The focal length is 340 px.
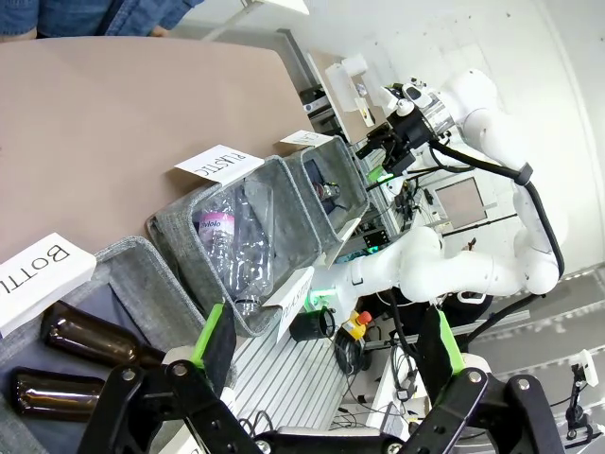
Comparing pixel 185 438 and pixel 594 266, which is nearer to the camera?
pixel 185 438

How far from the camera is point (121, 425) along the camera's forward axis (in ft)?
0.245

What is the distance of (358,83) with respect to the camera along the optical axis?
204.8 centimetres

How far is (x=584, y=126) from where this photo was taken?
216.3 centimetres

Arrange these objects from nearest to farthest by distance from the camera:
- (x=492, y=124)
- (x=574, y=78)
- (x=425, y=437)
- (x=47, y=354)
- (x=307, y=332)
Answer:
(x=425, y=437), (x=47, y=354), (x=492, y=124), (x=307, y=332), (x=574, y=78)

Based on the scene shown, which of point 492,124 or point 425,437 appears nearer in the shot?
point 425,437

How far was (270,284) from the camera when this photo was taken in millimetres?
637

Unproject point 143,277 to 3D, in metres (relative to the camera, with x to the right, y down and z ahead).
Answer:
(-0.208, 0.042, 0.391)

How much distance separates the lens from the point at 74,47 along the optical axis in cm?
35.5

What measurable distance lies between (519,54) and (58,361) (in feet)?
10.601

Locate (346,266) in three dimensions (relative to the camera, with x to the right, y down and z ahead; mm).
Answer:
(108, 64, 992)

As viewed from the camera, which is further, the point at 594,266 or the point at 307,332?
the point at 594,266

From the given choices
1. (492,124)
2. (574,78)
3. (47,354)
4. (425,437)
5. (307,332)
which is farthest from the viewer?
(574,78)

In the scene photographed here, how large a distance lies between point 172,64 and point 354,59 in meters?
1.613

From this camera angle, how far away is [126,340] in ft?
1.199

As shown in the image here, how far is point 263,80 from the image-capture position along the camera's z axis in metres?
0.821

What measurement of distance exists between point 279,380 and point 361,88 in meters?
1.884

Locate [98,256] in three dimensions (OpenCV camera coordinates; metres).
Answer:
(-0.228, 0.014, 0.322)

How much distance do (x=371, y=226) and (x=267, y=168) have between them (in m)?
1.707

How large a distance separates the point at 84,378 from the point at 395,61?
2996 millimetres

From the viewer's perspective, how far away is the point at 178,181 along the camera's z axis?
0.522 metres

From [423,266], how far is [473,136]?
356mm

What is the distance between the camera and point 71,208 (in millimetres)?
362
